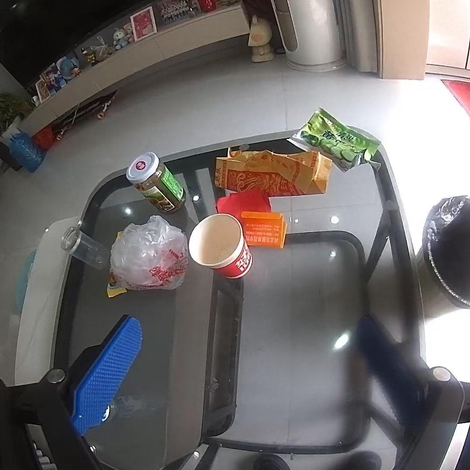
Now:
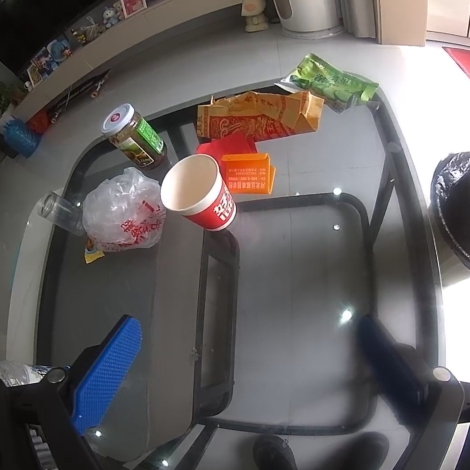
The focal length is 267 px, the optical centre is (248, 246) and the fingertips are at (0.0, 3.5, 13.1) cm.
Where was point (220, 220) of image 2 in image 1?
[239, 270]
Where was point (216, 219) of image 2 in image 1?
[237, 270]
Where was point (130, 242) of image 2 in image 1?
[155, 284]
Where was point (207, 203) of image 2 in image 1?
[232, 259]
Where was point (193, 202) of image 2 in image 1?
[220, 259]
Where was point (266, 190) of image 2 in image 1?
[279, 245]
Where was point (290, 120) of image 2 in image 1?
[303, 185]
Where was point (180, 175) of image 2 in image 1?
[206, 232]
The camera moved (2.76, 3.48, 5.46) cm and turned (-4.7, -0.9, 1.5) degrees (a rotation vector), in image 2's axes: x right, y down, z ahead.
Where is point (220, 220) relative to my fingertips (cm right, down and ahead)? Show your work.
Match in image 1: (239, 270)
Lens distortion: small
With the camera's turn undone = (239, 270) rotated by (4.7, 0.9, -1.5) degrees = (244, 248)
Parallax in y = 248 - 220 = 28 px
Pixels from centre = 248 - 246 = 2 px
Depth = (focal length * move down - pixels from centre * move ahead) / parallax = (267 * 3.48 - 2 * 5.46) / 28 = (929.16 - 10.92) / 28 = 918.24 / 28 = 32.8 cm
Right of the camera = (x - centre x) * depth / focal length = (220 - 248) * 32.8 / 267 = -3.4 cm
Down from the camera = (y - centre y) * depth / focal length = (220 - 246) * 32.8 / 267 = -3.2 cm
From the fingertips = (right, down, depth) - fingertips = (-3.4, -3.2, 32.8) - (0.0, 3.5, 13.1) = (-3.4, -6.7, 19.7) cm
Is that point where the fingertips would close? no
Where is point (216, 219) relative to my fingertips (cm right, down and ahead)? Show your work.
Match in image 1: (237, 270)
Lens distortion: small
With the camera's turn undone = (237, 270) rotated by (4.7, 0.9, -1.5) degrees = (242, 248)
Parallax in y = 248 - 219 = 29 px
Pixels from centre = 248 - 246 = 2 px
Depth = (focal length * move down - pixels from centre * move ahead) / parallax = (267 * 3.48 - 2 * 5.46) / 29 = (929.16 - 10.92) / 29 = 918.24 / 29 = 31.7 cm
Right of the camera = (x - centre x) * depth / focal length = (216 - 248) * 31.7 / 267 = -3.8 cm
Down from the camera = (y - centre y) * depth / focal length = (219 - 246) * 31.7 / 267 = -3.2 cm
From the fingertips = (right, down, depth) - fingertips = (-3.8, -3.2, 31.7) - (0.0, 3.5, 13.1) = (-3.8, -6.7, 18.6) cm
Is that point where the fingertips would close? no
